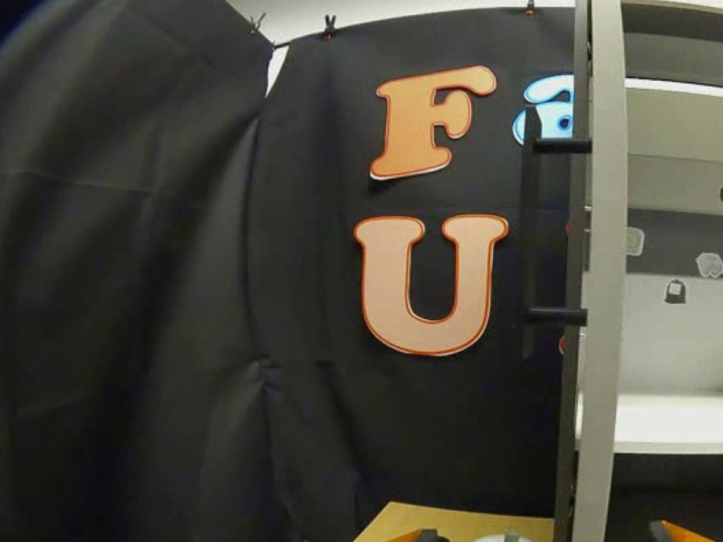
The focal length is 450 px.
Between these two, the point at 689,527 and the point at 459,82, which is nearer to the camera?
the point at 689,527

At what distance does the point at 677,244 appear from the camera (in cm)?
52.5

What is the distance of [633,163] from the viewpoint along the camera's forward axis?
0.571 meters

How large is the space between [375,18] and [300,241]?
0.754m

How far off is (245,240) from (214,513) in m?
0.620

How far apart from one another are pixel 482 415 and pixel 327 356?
1.177 ft

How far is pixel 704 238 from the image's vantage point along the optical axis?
19.89 inches

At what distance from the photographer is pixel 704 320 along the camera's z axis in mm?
491

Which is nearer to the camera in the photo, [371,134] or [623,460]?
[623,460]

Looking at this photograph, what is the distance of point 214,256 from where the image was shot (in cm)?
86.2

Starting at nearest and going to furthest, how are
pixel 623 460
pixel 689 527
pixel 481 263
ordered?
pixel 689 527, pixel 623 460, pixel 481 263

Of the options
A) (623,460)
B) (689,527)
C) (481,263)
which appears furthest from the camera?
(481,263)

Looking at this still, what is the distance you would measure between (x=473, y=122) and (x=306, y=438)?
830mm

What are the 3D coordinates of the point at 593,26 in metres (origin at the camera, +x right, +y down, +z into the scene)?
(0.095, -0.145, 0.166)

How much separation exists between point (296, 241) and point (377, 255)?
0.198 metres

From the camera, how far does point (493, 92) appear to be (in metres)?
0.857

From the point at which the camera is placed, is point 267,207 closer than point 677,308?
No

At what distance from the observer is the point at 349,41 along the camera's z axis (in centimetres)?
107.6

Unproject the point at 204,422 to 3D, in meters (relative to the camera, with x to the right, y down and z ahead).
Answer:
(-0.320, 0.292, 0.753)

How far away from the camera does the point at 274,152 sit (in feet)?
3.291

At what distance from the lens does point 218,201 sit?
0.888 meters

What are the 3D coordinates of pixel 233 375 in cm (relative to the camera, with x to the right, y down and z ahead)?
(-27.0, 21.7, 83.7)

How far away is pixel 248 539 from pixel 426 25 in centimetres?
138.5
